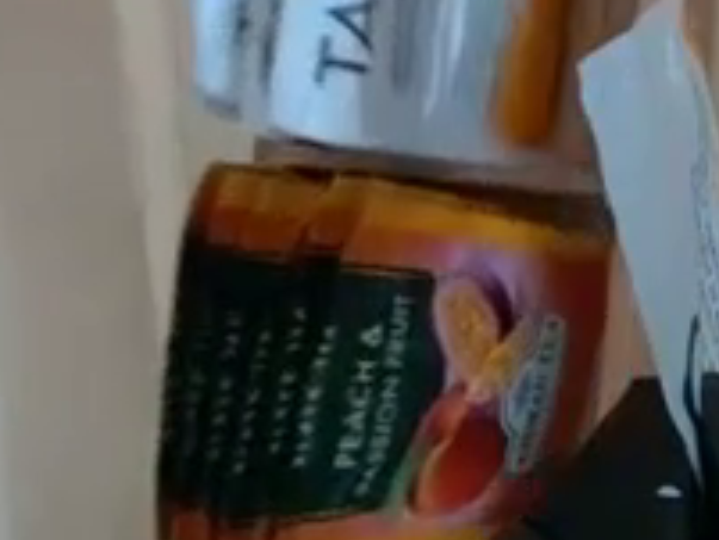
**Question:** What is the distance between the surface at column 234, row 277 and the surface at column 91, row 255, measured point to point? Use cm.
**Answer:** 11.4

**Question:** Tell me the distance between the camera and the surface at column 234, row 445. Use cm.
**Answer:** 19.1

**Question:** How long would a straight line from the surface at column 234, row 445 to the surface at column 516, row 509 be? Use cm.
**Answer:** 6.6

**Question:** How far apart, point to point, are the surface at column 341, row 134 and the surface at column 219, row 488? Use cm.
**Answer:** 5.9

**Question:** Figure out whether the surface at column 516, row 509 or the surface at column 234, row 277 is nearer the camera.
**Answer:** surface at column 234, row 277

**Question:** Checking: how far is the surface at column 219, row 488 from my camera right now? Use cm.
**Answer:** 19.2

**Question:** What's the depth of the surface at column 552, row 473 in this frame? Use cm.
**Answer:** 23.4

**Question:** Tell me whether the surface at column 91, row 255 is closer to the camera than the surface at column 341, row 134.
**Answer:** No.

